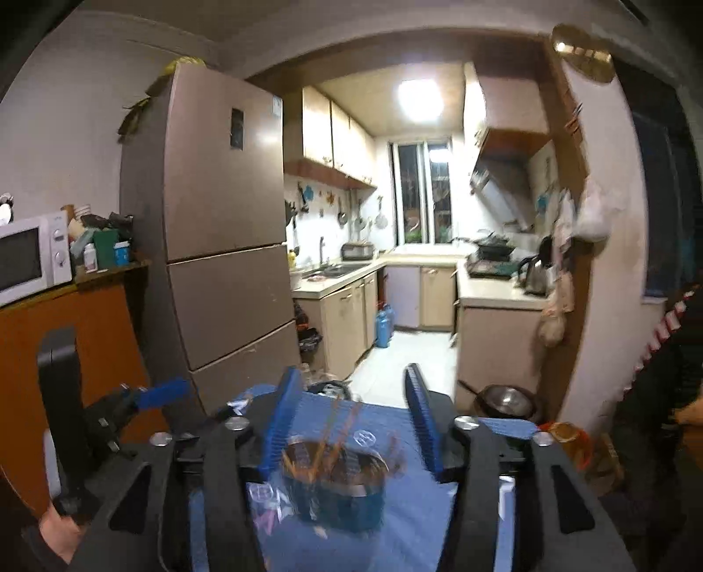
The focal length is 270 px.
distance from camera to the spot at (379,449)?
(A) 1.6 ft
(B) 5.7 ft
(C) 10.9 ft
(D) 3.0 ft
A
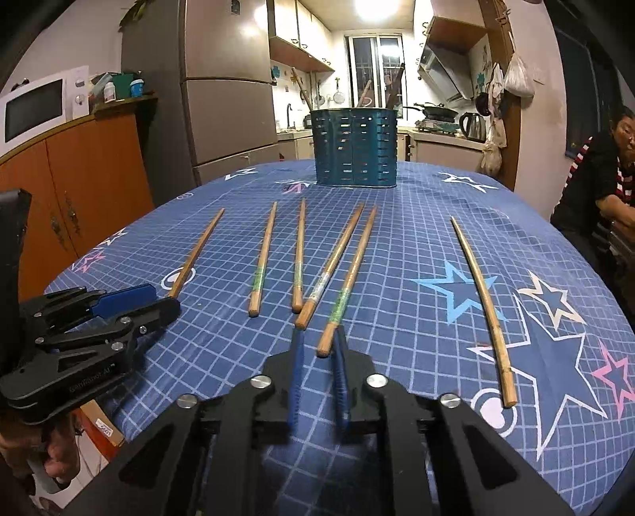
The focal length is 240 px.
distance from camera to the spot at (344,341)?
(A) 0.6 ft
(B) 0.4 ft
B
